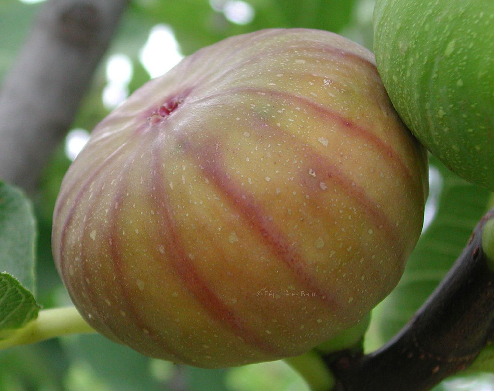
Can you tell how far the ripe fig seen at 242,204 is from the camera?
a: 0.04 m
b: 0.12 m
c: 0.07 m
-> b
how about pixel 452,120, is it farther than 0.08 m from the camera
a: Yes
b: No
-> a
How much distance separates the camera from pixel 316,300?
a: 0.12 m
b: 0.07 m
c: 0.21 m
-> a
